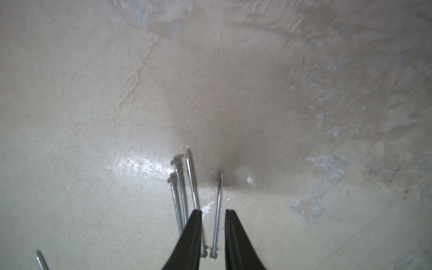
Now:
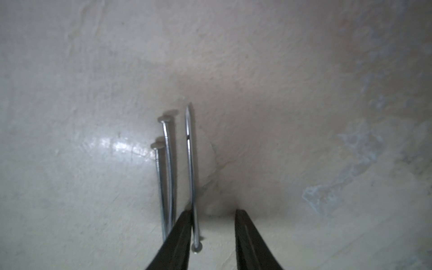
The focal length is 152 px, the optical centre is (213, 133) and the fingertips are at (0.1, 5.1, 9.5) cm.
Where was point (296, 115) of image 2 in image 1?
[270, 148]
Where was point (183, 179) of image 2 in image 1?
[192, 201]
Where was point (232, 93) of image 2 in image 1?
[219, 139]
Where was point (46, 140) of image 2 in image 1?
[99, 182]
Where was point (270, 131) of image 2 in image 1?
[252, 161]
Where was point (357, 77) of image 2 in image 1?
[312, 116]
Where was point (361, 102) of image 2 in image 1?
[320, 132]
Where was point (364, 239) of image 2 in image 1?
[353, 241]
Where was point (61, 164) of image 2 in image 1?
[109, 197]
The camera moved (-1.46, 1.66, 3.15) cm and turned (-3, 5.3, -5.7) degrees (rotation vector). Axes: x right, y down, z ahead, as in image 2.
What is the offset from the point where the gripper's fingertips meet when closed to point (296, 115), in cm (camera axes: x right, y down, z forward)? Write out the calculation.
Same point in image 1: (270, 148)
Lens distortion: small
With the camera's turn undone = (270, 148) rotated by (3, -5.3, 5.7) degrees = (253, 144)
Disparity in x = 253 - 296 = -43 px
Pixels from centre = 253 - 213 = 40 px
Depth = (focal length · move right - pixels from centre · move ahead) / disparity = (152 · (-1.46) - 40 · 3.15) / (-43) = (-221.92 - 126) / (-43) = -347.92 / (-43) = 8.1 cm
Right of the camera = (x - centre x) · depth / focal length = (296 - 213) · 8.1 / 152 = 4.4 cm
Down from the camera = (y - centre y) · depth / focal length = (115 - 133) · 8.1 / 152 = -1.0 cm
From the fingertips = (right, down, depth) - fingertips = (4.4, -1.0, 8.1) - (0.1, 5.1, 9.5) = (4.3, -6.1, -1.4) cm
Between the fingers? no
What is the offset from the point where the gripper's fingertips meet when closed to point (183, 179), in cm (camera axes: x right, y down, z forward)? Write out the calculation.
Same point in image 1: (192, 201)
Lens distortion: small
With the camera's turn undone = (192, 201) rotated by (3, -5.3, 5.7) degrees = (172, 190)
Disparity in x = 172 - 183 = -11 px
Pixels from centre = 172 - 213 = -41 px
Depth = (focal length · move right - pixels from centre · move ahead) / disparity = (152 · (-1.46) - (-41) · 3.15) / (-11) = (-221.92 - (-129.15)) / (-11) = -92.77 / (-11) = 8.4 cm
Right of the camera ≈ -1.7 cm
Down from the camera ≈ 2.4 cm
From the fingertips = (right, down, depth) - fingertips = (-1.7, 2.4, 8.4) - (0.1, 5.1, 9.5) = (-1.8, -2.7, -1.1) cm
Between the fingers? no
